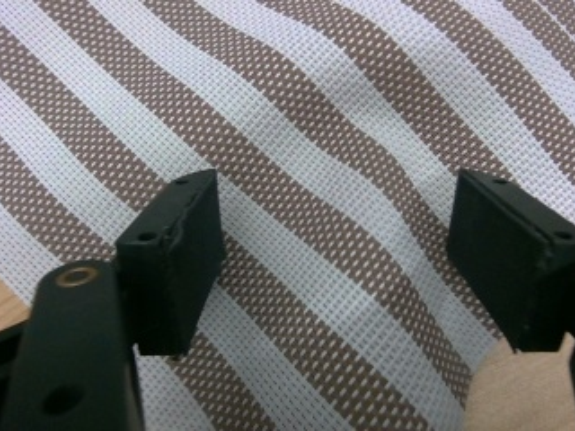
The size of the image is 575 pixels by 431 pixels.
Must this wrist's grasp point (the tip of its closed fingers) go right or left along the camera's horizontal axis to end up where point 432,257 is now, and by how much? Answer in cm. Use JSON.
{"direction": "right", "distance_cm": 3.2}

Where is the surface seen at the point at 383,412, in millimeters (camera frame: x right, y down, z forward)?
(27, 56, 109)

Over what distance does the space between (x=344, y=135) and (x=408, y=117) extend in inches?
0.94

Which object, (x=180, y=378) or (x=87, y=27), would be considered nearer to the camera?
(x=180, y=378)

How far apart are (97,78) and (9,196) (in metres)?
0.050

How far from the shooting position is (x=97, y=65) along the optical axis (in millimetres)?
145

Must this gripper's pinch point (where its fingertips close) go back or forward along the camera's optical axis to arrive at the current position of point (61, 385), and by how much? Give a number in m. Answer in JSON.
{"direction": "back", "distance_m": 0.056}

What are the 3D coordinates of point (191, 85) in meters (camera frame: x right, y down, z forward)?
(-0.034, -0.046, 0.140)

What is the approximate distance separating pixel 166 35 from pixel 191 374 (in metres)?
0.119

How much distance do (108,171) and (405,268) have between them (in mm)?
103

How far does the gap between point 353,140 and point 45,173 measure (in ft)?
0.344

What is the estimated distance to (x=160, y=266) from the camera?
2.99 inches

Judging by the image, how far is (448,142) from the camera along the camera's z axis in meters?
0.133

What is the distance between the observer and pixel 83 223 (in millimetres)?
128

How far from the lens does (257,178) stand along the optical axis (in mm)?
133

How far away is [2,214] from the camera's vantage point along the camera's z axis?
134 millimetres

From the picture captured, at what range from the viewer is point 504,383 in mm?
122

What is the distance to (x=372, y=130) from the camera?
0.135 meters

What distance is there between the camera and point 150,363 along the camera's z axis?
0.359 ft

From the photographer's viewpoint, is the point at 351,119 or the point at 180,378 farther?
the point at 351,119

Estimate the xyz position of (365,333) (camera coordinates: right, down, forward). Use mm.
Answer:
(23, 35, 114)

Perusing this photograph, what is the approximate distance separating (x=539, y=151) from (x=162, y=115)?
0.131 meters

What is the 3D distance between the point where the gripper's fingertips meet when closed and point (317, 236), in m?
0.022

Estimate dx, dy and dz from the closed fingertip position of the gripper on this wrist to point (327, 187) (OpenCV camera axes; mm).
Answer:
(2, -5, 24)
